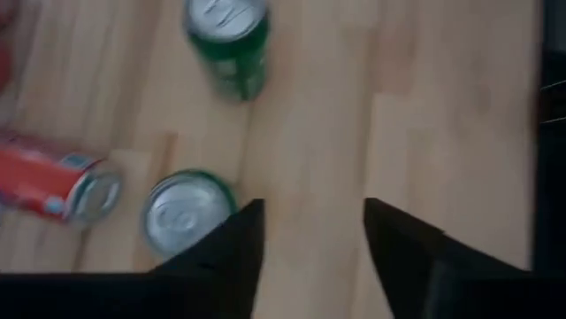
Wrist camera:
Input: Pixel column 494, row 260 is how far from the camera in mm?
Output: approximately 61 millimeters
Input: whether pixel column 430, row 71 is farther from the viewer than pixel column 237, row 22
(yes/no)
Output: yes
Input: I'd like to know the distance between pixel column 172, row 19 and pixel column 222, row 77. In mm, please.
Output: approximately 138 millimeters
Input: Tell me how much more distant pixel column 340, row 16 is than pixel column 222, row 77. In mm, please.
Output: approximately 96 millimeters
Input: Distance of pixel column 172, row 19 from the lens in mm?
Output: approximately 317 millimeters
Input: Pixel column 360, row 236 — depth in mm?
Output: approximately 309 millimeters
